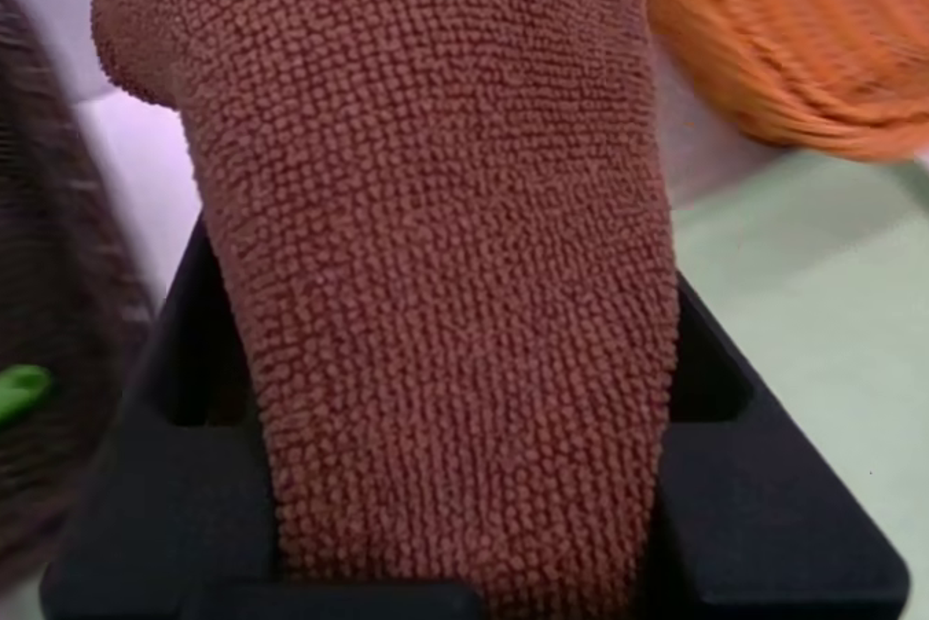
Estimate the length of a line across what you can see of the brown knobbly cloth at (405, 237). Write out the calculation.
Physical size ≈ 4.2 cm
Edge pixels: (230, 301), (657, 145)
Size in pixels = √((657 - 230)² + (301 - 145)²) = 455 px
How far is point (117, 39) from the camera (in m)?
0.093
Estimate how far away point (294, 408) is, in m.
0.073
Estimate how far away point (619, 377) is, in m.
0.075
